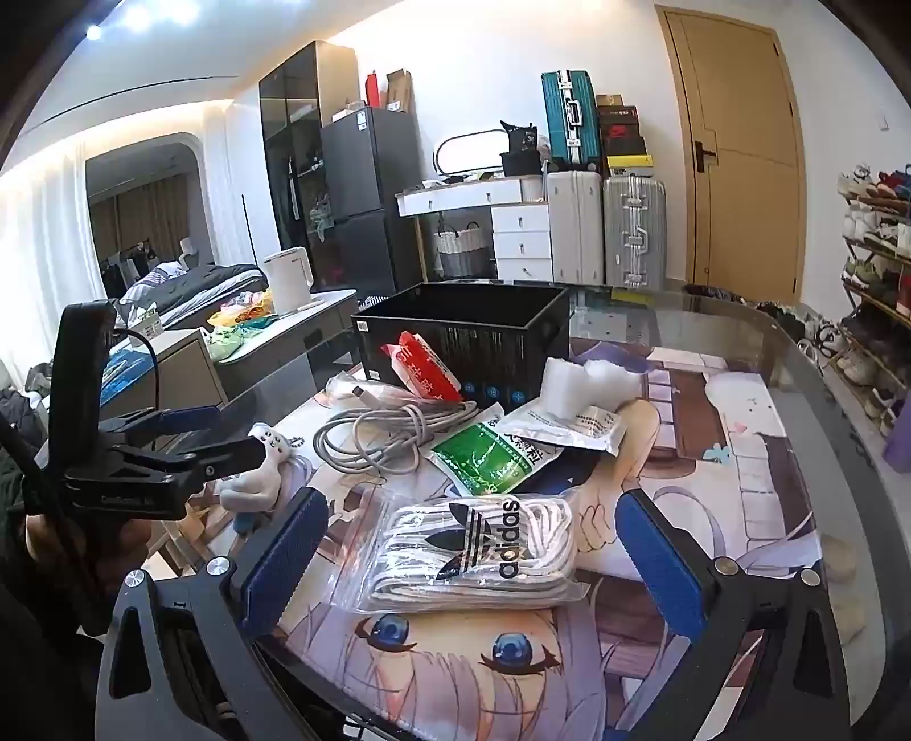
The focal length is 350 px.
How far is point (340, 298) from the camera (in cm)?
113.0
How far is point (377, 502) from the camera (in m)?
0.203
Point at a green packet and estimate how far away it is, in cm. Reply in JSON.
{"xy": [485, 461], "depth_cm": 21.3}
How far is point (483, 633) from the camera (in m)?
0.130
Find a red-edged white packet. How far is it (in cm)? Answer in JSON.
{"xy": [422, 371], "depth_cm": 24.5}
